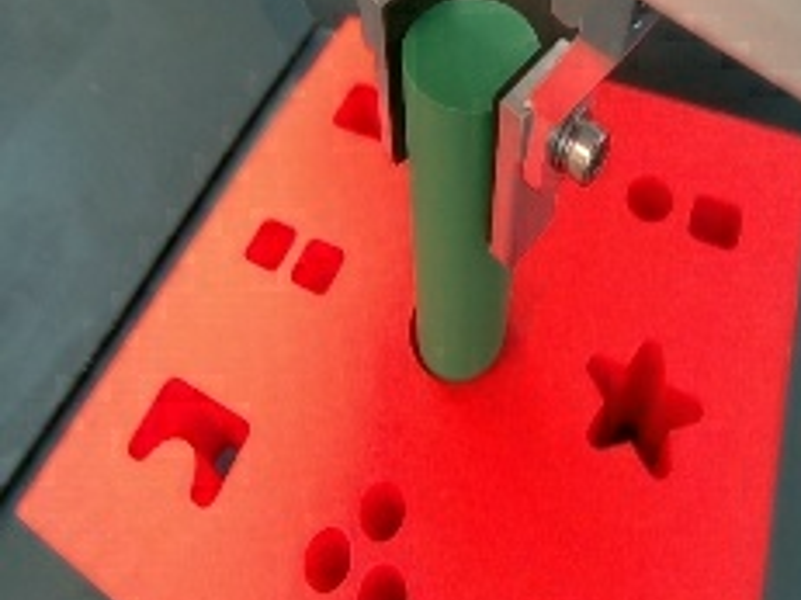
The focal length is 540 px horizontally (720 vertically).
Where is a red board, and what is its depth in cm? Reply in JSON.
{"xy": [334, 535], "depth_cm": 17.0}
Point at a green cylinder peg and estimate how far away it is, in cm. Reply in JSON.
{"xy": [459, 57], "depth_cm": 12.0}
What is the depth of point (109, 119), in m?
0.294
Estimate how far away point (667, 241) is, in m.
0.202
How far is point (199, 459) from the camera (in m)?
0.187
